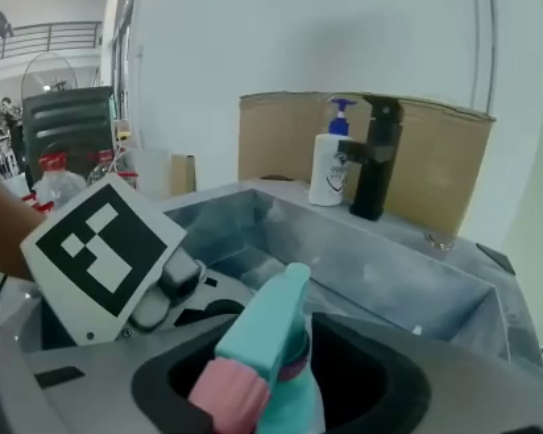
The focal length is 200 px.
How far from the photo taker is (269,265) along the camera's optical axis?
0.40 m

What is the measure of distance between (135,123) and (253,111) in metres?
1.61

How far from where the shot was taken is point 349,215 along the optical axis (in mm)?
312

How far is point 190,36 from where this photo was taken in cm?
67.9

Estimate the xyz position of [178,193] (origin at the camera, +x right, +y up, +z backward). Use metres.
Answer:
(-0.510, 0.128, -1.046)

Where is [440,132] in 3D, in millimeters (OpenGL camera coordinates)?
(284, 142, -257)

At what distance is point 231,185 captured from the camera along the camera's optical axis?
41.2 cm

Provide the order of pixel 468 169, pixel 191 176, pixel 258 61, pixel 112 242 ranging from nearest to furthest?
1. pixel 112 242
2. pixel 468 169
3. pixel 258 61
4. pixel 191 176

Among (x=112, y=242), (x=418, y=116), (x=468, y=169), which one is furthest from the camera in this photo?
(x=418, y=116)

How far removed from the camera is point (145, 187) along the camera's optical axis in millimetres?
991

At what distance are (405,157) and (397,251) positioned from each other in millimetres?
188

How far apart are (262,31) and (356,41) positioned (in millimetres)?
292

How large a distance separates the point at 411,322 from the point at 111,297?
0.36 m

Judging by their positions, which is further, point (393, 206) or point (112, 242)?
point (393, 206)

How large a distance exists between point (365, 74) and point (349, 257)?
36.2cm

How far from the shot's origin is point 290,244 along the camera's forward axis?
376mm

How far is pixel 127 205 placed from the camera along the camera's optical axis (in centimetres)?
10.7

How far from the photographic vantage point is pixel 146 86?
116.2 centimetres

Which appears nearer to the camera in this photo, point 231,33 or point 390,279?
point 390,279

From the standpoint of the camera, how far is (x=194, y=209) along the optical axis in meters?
0.32

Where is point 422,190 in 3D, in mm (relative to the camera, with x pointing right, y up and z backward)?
(273, 47, -306)

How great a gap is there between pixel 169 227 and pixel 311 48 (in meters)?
0.50

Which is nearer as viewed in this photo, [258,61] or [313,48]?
[313,48]
